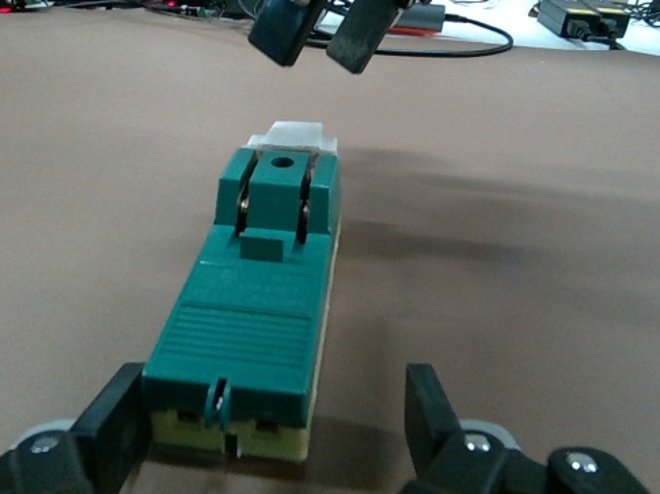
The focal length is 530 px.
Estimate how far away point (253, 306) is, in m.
0.156
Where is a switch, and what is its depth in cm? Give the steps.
Location: (265, 299)
Edge pixels: (186, 279), (328, 299)
Apparent span = sqrt((328 - 186)^2 + (299 - 279)^2) = 143 px
Physical span: about 4.5 cm
Depth = focal length * physical span / apparent span = 530 * 4.5 / 143 = 16.7 cm
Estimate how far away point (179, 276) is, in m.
0.213
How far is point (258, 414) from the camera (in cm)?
13.5
